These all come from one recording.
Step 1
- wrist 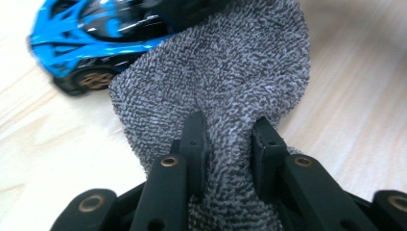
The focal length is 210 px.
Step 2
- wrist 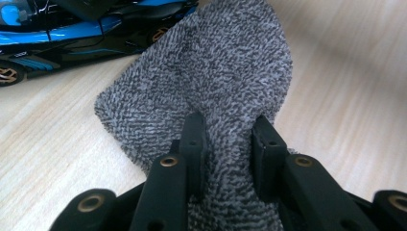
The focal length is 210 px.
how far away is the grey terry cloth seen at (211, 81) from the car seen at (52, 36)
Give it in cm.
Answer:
8.4 cm
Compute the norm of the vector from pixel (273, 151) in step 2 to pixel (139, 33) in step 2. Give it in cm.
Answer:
9.9 cm
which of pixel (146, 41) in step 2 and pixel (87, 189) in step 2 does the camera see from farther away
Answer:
pixel (146, 41) in step 2
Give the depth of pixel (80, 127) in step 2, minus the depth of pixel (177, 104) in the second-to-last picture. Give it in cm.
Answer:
2.1 cm
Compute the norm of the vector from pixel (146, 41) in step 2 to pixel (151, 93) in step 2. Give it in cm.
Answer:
5.2 cm
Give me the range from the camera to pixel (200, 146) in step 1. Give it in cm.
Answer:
7.0 cm
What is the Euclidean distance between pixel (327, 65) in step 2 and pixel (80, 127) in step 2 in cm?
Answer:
17.7 cm
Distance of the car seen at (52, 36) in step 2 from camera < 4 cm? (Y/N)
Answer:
N
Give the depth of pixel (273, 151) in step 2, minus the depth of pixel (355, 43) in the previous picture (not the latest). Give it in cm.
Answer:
-8.5 cm
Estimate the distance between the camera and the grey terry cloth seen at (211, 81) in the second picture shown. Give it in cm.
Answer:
9.1 cm
